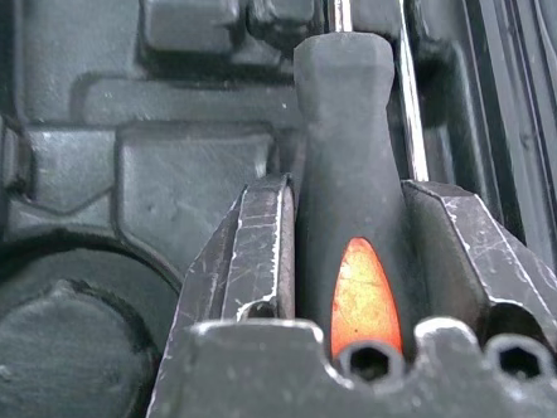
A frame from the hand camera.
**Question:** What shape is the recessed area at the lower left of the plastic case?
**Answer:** Round

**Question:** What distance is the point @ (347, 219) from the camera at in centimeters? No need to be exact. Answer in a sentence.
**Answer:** The depth is 9 centimetres.

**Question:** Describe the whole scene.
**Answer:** A tool with a dark handle and a metal shaft lies in a molded dark plastic case, with another thin metal rod beside it. Scuffed dark gripper jaws reach in from the bottom, one on each side of the handle.

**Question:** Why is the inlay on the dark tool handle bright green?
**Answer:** The inlay on the handle is actually orange, not green.

